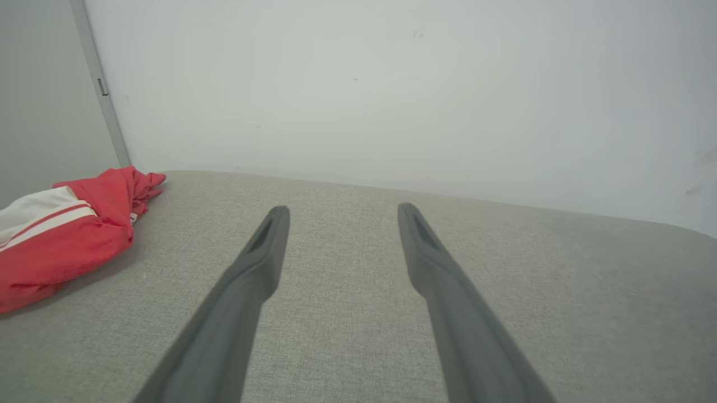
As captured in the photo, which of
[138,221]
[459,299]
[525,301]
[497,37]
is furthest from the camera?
[497,37]

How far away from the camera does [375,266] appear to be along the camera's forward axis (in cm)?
29.7

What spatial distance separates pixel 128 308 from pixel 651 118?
933 mm

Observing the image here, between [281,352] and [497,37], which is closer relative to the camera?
[281,352]

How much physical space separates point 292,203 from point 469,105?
419 millimetres

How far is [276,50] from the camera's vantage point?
0.544m

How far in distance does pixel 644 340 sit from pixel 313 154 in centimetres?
59.4

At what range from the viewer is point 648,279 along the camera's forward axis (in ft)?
1.051

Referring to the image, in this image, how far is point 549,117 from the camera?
22.33 inches

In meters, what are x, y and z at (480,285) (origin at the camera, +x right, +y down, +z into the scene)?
(0.132, 0.097, 0.286)

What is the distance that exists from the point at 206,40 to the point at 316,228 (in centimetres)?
47.2

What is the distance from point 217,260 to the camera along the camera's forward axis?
0.938ft

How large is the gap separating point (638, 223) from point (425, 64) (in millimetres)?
491

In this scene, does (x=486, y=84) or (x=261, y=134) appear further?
(x=261, y=134)

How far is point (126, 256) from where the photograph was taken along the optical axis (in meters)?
0.283

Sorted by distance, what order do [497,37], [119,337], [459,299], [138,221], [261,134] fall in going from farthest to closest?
[261,134]
[497,37]
[138,221]
[119,337]
[459,299]

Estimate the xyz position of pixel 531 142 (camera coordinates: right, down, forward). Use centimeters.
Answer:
(38.6, -11.3, 59.4)

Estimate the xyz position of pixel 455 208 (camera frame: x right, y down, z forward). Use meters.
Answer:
(0.160, 0.024, 0.439)

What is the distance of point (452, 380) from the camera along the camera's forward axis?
0.058 metres

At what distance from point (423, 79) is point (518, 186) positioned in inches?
13.31

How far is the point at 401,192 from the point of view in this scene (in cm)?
48.4

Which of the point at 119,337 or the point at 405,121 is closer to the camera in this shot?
the point at 119,337

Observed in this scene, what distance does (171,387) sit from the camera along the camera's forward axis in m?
0.049
